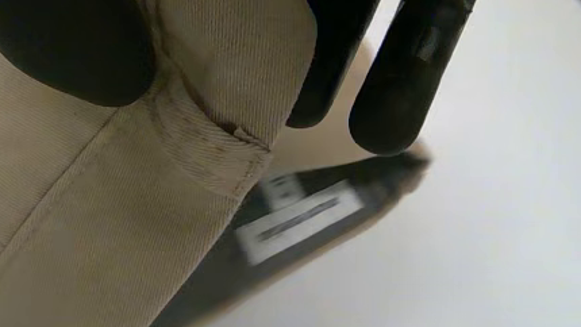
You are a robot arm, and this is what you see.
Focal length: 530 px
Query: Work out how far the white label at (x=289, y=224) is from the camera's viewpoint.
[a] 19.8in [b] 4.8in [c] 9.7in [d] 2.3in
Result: [c] 9.7in
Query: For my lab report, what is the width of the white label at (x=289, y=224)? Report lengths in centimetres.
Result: 1.7cm
